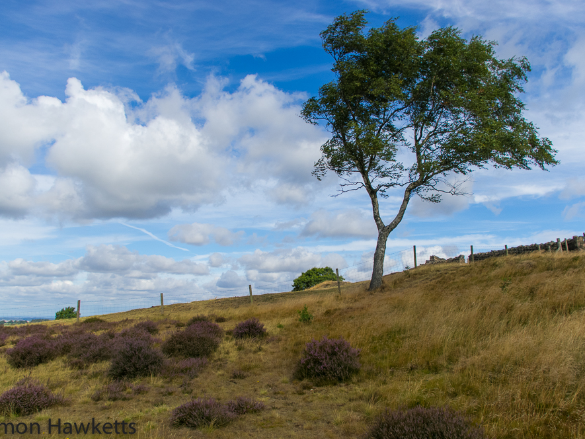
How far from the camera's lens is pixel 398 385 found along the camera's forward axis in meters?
6.46

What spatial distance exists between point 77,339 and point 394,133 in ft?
70.0

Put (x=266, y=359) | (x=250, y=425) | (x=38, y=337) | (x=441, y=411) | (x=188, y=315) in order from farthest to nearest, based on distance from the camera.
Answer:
(x=188, y=315) → (x=38, y=337) → (x=266, y=359) → (x=250, y=425) → (x=441, y=411)

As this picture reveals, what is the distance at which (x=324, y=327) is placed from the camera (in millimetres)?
12790

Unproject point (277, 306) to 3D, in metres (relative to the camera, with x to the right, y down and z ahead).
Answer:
(-0.84, 5.03, 20.32)

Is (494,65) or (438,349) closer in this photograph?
(438,349)

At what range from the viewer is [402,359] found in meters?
7.91

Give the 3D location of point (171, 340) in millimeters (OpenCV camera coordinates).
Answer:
(-3990, 3984, 11575)

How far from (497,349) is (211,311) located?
1887 centimetres

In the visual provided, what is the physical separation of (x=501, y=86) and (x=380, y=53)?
8.02m

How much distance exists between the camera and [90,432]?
18.4 feet

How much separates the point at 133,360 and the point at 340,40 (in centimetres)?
2261

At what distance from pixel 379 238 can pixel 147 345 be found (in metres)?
16.3

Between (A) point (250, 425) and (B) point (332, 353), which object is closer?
(A) point (250, 425)

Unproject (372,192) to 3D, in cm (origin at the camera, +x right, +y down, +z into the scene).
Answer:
(536, -178, 2364)

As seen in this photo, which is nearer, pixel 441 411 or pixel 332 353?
pixel 441 411

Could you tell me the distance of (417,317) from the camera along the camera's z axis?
1089cm

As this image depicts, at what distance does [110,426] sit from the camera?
5.80 m

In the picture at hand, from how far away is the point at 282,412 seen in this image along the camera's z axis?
635 centimetres

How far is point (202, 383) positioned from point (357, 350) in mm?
3794

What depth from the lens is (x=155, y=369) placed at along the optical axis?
362 inches

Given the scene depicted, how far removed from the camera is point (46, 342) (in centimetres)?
1253

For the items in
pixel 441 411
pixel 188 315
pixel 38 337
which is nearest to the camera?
pixel 441 411
